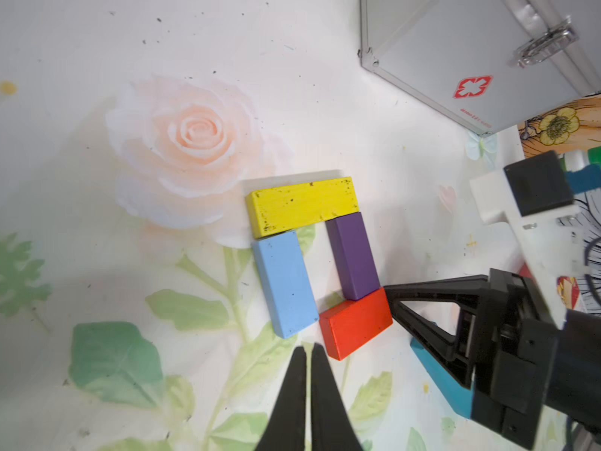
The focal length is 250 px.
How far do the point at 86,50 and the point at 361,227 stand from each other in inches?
8.07

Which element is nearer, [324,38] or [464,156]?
[324,38]

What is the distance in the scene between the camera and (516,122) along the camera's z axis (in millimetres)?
335

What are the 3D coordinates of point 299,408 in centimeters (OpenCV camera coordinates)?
(0.0, 4.5, 6.8)

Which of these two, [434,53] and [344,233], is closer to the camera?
[344,233]

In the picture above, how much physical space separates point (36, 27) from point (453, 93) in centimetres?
36.2

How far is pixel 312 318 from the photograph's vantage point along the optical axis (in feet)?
0.570

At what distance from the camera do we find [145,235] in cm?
14.7

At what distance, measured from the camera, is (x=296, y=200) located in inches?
7.18

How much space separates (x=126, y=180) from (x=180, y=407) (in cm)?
12.1

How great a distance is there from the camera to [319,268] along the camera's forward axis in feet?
0.655

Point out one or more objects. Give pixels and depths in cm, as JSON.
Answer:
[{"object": "purple block", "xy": [353, 256], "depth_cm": 20.0}, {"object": "light blue block", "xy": [284, 283], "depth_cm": 16.8}, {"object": "red block", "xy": [355, 321], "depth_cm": 19.1}]

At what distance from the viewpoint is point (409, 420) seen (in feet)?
0.722

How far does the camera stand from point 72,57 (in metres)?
0.143

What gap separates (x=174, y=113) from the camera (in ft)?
0.539

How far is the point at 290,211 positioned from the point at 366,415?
0.162 m

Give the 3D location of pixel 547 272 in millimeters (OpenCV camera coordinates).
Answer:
(142, 25, 140)

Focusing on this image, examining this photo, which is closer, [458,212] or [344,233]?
[344,233]
